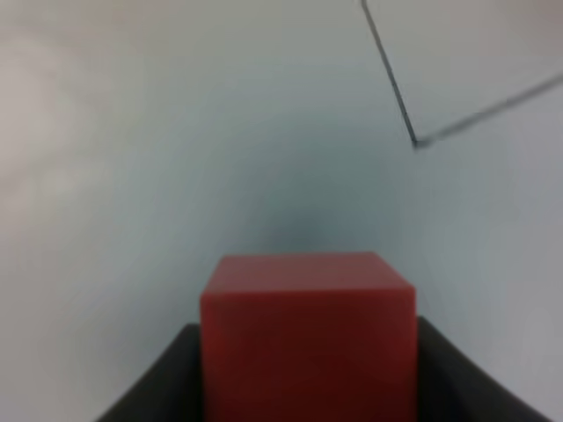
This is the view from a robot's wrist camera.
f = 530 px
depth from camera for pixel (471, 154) It's 26.4 centimeters away.
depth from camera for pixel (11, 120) It's 20.5 centimeters away.
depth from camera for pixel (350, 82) It's 24.2 centimeters away.
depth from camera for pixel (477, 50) It's 25.9 centimeters away.
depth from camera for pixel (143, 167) It's 22.1 centimeters away.
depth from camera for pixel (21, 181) It's 20.9 centimeters away.
